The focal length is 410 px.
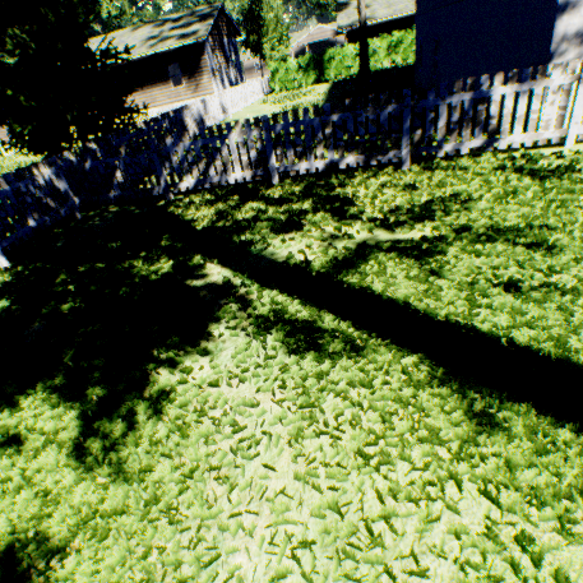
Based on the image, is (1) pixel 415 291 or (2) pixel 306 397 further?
(1) pixel 415 291

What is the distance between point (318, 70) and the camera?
3105 cm

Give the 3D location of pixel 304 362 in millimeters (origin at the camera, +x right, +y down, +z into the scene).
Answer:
(98, 648, 3620)

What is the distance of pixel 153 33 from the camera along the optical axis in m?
31.2

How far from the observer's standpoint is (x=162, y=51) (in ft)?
97.8

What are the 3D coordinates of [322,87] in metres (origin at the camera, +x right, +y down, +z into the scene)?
(1.84, -13.49, 28.92)

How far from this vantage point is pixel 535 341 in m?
3.38

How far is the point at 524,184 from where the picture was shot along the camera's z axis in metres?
6.36

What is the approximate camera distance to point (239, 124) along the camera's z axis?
8.67 m

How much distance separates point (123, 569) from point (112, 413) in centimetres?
143

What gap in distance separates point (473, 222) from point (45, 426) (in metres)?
5.40

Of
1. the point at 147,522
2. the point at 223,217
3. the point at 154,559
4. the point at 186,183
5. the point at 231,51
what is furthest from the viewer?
the point at 231,51

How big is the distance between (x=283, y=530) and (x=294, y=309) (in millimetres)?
2382

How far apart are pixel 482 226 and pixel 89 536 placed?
5.27m

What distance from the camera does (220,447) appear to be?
9.51ft

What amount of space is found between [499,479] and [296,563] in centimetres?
124

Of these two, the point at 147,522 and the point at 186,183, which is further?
the point at 186,183

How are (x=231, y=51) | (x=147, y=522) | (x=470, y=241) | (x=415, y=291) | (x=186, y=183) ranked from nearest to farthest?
(x=147, y=522), (x=415, y=291), (x=470, y=241), (x=186, y=183), (x=231, y=51)

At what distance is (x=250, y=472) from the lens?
2671mm

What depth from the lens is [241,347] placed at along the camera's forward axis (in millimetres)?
3889

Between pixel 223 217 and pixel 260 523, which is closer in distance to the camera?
pixel 260 523

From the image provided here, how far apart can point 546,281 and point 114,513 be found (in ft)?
13.5

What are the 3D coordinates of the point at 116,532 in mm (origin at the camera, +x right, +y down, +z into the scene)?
(-1118, 1542, 2386)
